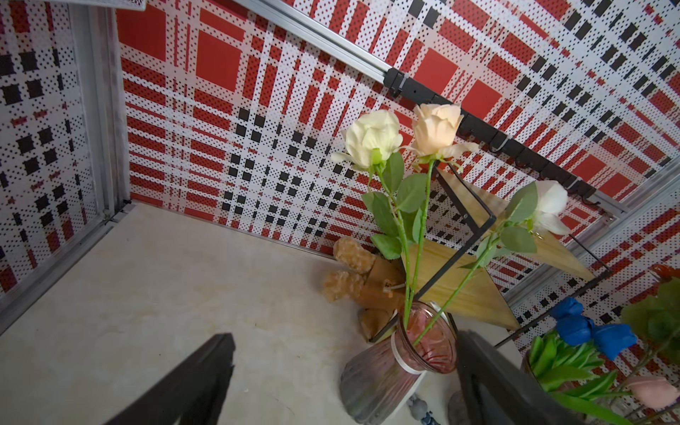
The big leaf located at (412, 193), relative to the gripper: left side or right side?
The big leaf located at (412, 193)? right.
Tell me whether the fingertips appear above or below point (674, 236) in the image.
The fingertips appear below point (674, 236) in the image.
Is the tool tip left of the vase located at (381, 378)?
Yes
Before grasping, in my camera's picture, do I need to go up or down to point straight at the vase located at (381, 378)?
Shift down, then it points at the vase located at (381, 378).
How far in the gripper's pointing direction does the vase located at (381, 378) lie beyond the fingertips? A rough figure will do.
16 cm forward.
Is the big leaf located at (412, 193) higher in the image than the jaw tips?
Yes.
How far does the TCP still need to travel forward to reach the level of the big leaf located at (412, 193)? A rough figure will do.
18 cm or so.
